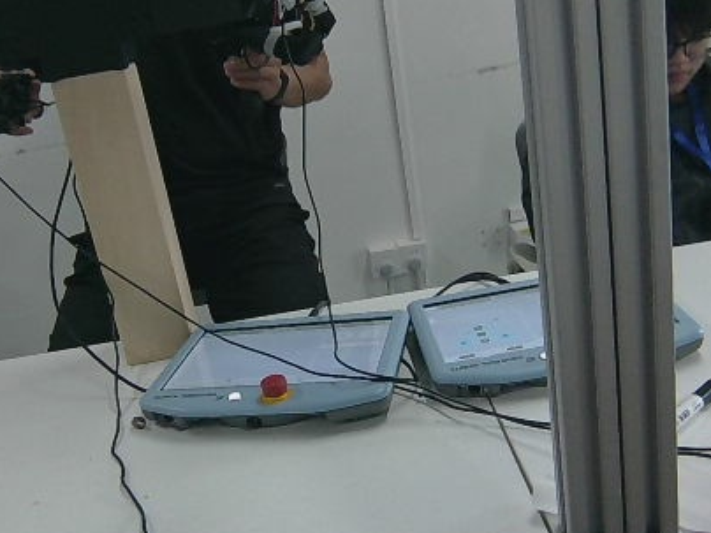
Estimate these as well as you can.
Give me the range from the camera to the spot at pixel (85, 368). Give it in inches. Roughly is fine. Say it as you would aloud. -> Thirty-six inches
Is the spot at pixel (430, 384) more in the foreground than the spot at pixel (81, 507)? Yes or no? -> No
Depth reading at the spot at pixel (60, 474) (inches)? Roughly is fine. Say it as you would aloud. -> Thirty inches
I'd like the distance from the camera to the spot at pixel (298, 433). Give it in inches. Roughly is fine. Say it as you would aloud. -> Thirty inches
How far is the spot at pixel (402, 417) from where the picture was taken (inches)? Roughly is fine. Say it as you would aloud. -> Thirty-one inches
